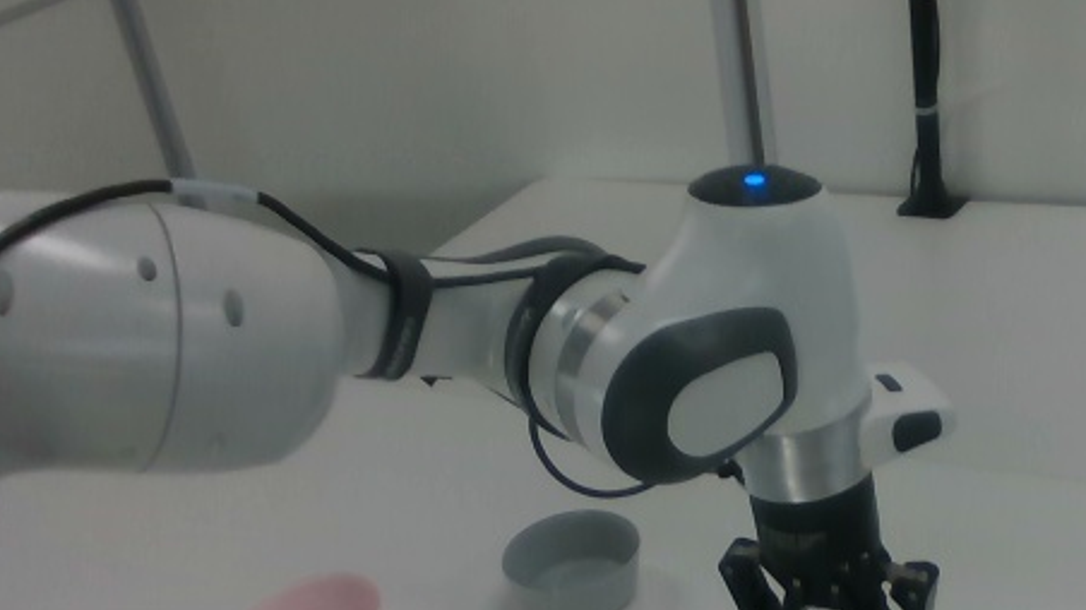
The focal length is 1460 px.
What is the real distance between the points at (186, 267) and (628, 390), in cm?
22.2
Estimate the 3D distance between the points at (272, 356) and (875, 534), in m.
0.403
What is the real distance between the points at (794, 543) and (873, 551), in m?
0.053
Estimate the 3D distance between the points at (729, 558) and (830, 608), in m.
0.071
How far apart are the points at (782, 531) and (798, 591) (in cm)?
6.4
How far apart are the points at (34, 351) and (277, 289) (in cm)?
9.4
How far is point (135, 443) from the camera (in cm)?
56.4
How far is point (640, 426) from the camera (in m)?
0.712
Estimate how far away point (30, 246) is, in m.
0.528
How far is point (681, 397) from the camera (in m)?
0.709
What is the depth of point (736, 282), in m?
0.726
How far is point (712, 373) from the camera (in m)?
0.711
